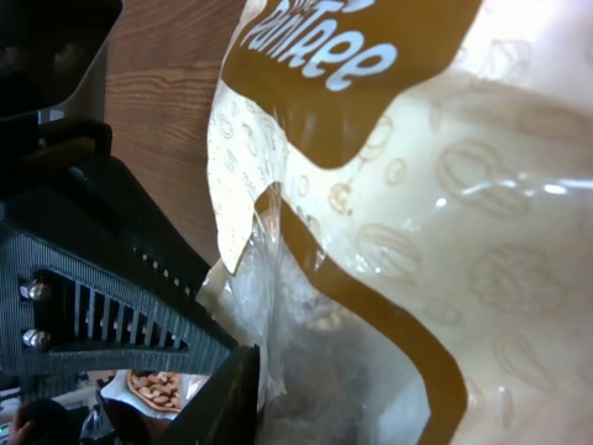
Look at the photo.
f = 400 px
When you look at this photo, can you tell me which of the two, the point at (14, 245) or the point at (298, 362), is positioned farther away from the camera that took it? Format: JSON Answer: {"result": "point at (14, 245)"}
Would the point at (151, 21) be more than 20 centimeters from the camera in this shot? Format: JSON Answer: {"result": true}
In this picture, how far from the camera is the point at (193, 76), in cm? Format: JSON Answer: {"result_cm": 33.1}
need distance the point at (14, 245) to the point at (209, 240)
Use cm. Format: JSON Answer: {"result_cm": 20.7}
Tell me the distance from the camera to the point at (36, 260). Use cm. Format: JSON Answer: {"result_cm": 11.2}
Which is at less depth: the point at (209, 240) or the point at (307, 310)? Format: JSON Answer: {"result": "point at (307, 310)"}
